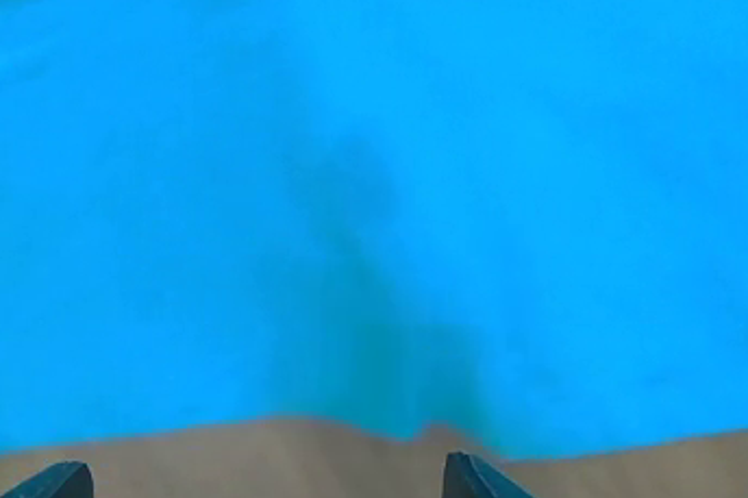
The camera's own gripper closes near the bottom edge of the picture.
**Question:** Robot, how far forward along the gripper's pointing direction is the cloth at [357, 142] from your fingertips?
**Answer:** ~9.9cm

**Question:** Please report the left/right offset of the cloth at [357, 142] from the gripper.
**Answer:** 2.1cm to the right

